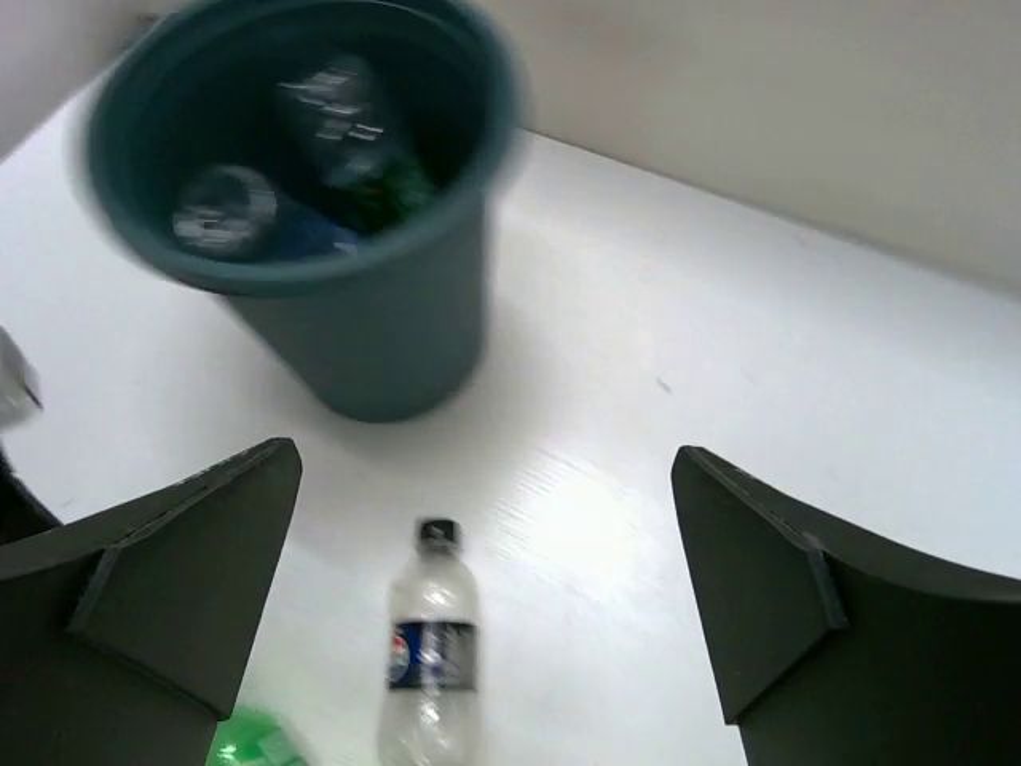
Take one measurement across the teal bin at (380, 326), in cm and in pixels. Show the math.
Physical size ~ 20.1 cm
Edge pixels: (102, 210), (485, 210)
Size in the image = 485 - 102 = 383 px
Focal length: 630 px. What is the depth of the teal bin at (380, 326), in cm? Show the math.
Distance = focal length * physical size / size in the image = 630 * 20.1 / 383 = 33.1 cm
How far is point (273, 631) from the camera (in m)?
0.446
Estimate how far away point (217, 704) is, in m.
0.111
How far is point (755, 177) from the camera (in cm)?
57.0
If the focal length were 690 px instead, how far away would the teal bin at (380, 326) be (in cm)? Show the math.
Distance = focal length * physical size / size in the image = 690 * 20.1 / 383 = 36.2 cm
